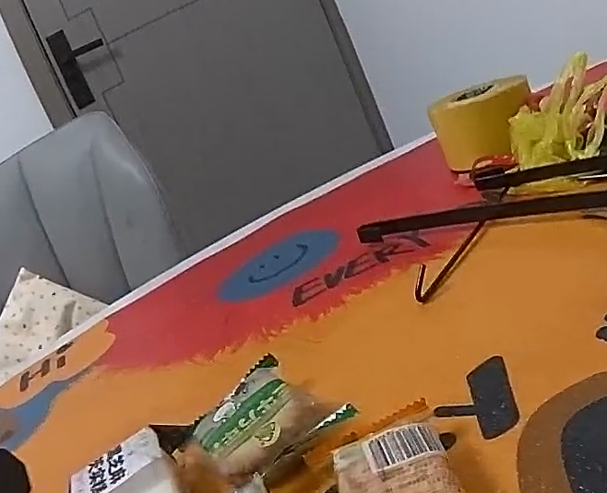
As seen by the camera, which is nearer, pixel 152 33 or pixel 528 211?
pixel 528 211

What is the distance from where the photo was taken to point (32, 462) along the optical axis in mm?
403

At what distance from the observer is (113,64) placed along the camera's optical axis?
189.6cm

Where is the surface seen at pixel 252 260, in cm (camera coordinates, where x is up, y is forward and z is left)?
(-1.0, 53.7, 4.0)

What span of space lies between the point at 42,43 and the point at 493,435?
190.4cm

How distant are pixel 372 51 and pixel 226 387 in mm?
1658

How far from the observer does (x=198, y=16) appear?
192.3cm

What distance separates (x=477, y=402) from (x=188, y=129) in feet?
5.992

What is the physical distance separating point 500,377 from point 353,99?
189.1 cm

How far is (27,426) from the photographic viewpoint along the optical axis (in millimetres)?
458

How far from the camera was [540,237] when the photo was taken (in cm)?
36.6

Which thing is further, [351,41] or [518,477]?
[351,41]

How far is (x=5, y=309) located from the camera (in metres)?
1.075

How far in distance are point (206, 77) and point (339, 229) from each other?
157.2 cm

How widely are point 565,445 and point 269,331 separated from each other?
0.219 metres

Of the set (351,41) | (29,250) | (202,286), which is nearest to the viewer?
(202,286)

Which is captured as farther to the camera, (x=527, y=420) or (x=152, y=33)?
(x=152, y=33)

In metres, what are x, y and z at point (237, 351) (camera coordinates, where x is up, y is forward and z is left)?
(-0.061, 0.403, 0.039)

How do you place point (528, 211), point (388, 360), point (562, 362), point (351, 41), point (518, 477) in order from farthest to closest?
1. point (351, 41)
2. point (528, 211)
3. point (388, 360)
4. point (562, 362)
5. point (518, 477)

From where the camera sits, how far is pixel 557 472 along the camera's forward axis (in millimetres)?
210

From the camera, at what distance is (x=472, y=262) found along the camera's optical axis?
0.374m

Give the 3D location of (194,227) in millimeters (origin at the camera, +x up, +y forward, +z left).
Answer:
(62, 2059, 328)

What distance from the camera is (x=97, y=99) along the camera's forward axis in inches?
74.93
